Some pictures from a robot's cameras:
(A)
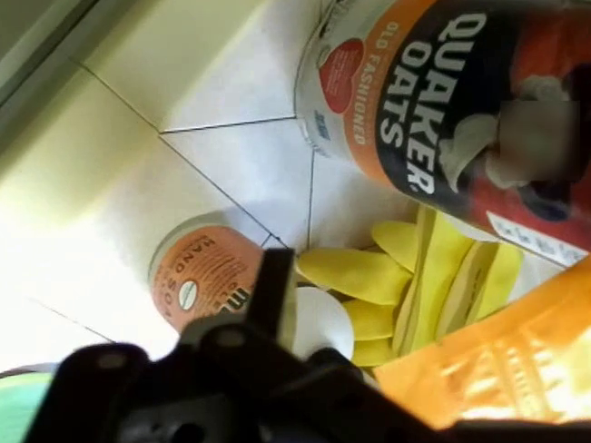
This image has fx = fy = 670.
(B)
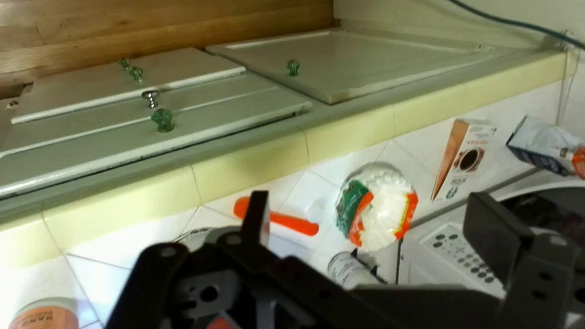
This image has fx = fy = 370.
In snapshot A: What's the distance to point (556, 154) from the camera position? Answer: 10.4 in
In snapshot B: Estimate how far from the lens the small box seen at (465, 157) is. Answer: 26.7 in
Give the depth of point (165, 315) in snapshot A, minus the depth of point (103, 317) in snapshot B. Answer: -2.9 in
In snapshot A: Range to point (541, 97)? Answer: 10.8 in
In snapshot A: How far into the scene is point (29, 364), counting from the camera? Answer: 14.7 in
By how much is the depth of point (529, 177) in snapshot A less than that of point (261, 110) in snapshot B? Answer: 11.8 in
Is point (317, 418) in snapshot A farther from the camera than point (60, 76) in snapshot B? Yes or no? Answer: No
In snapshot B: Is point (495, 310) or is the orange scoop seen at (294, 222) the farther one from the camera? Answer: The orange scoop seen at (294, 222)
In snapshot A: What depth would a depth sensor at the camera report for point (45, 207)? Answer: 13.5 in
